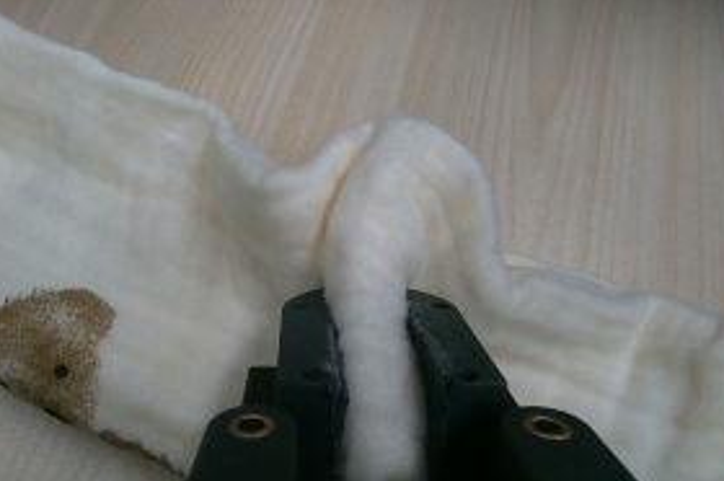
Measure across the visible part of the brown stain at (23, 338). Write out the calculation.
Real size: about 1.6 cm
Endpoints: (0, 382), (51, 289)
Size in pixels = sqrt((51 - 0)^2 + (382 - 289)^2) = 106 px
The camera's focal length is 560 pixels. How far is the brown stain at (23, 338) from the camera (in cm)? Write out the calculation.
Distance = focal length * real size / size in pixels = 560 * 1.6 / 106 = 8.5 cm
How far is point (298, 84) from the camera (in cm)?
14.9
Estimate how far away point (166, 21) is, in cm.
15.3
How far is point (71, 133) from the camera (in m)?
0.103
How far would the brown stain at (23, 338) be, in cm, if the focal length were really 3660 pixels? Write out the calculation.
Distance = focal length * real size / size in pixels = 3660 * 1.6 / 106 = 55.2 cm
